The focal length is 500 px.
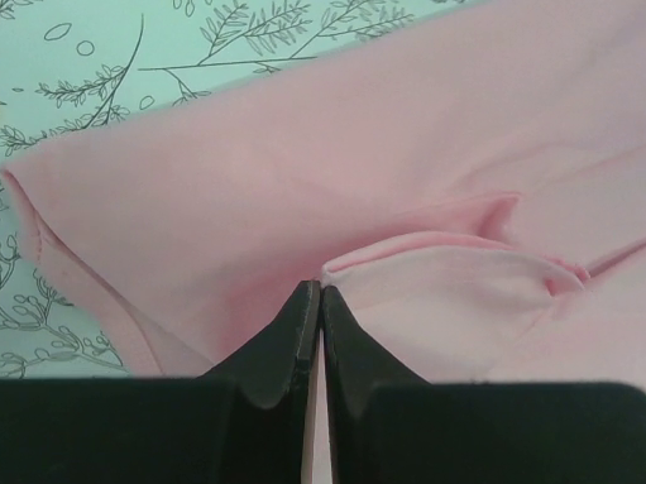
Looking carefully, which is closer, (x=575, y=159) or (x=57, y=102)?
(x=57, y=102)

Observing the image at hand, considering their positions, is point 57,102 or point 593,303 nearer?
point 57,102

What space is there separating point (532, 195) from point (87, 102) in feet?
0.693

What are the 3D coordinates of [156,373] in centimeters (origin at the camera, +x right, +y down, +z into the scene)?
(-7.4, 5.8, 22.0)

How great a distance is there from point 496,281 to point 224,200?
13.0 cm

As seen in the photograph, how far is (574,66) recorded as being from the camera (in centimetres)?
24.4

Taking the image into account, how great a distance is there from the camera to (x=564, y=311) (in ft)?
0.878

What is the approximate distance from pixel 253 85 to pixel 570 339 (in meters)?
0.216

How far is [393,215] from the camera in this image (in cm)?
23.0

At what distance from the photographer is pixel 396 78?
0.736ft

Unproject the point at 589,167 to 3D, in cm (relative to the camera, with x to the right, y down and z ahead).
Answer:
(14.0, -3.9, 25.8)

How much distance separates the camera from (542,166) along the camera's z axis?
248 millimetres

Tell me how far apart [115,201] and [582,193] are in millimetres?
228

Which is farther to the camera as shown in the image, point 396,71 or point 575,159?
point 575,159

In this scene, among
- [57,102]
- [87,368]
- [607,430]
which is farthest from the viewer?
[87,368]

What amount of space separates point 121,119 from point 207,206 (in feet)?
0.167

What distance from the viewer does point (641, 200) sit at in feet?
0.882

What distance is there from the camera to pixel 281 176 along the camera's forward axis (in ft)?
0.696

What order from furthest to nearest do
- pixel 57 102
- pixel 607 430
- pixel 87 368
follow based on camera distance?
pixel 87 368 > pixel 57 102 > pixel 607 430

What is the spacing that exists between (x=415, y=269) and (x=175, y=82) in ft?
0.421

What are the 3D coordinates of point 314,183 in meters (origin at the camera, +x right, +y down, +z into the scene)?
(-0.004, -0.025, 0.217)

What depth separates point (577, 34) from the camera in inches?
9.53

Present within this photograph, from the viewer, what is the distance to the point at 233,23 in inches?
8.23
